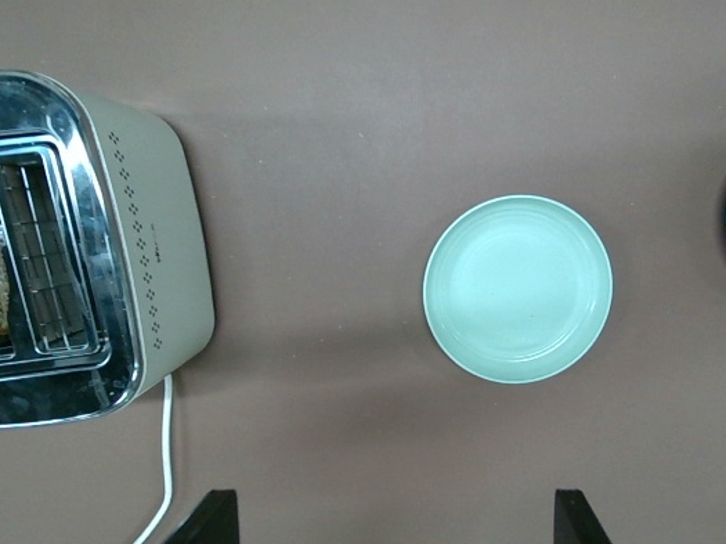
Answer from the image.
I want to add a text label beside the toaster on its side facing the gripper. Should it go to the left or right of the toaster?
right
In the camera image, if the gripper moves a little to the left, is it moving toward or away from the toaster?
toward
